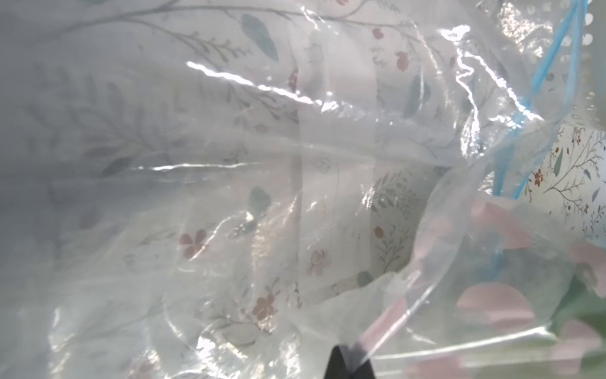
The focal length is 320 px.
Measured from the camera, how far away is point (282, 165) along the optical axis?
163mm

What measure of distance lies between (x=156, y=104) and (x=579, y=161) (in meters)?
0.460

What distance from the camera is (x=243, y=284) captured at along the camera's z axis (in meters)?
0.162

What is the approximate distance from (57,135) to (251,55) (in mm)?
78

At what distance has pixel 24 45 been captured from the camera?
0.381 ft

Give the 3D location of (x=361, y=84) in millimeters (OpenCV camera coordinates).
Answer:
(35, -57, 178)

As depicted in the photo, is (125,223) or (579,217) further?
(579,217)

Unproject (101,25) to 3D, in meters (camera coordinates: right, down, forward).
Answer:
(-0.071, -0.055, 0.124)

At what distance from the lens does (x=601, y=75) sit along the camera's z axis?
175 millimetres

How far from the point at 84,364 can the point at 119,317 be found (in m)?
0.019

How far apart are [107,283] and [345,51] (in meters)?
0.149

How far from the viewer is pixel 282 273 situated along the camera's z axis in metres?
0.172

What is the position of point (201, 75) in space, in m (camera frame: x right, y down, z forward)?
(-0.042, -0.046, 0.141)

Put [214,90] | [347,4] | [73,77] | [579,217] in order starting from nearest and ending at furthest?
[73,77], [214,90], [347,4], [579,217]

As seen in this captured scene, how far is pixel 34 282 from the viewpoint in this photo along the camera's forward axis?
12.6 centimetres

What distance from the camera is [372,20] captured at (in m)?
0.178

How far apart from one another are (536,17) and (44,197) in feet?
0.972

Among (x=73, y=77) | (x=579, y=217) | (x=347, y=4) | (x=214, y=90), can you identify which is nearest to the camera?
(x=73, y=77)

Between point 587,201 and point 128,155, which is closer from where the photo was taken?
point 128,155

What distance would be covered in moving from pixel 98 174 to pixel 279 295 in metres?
0.097

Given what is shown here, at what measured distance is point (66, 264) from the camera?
0.130 m

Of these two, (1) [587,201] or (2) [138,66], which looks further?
(1) [587,201]

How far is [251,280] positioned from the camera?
0.164 meters
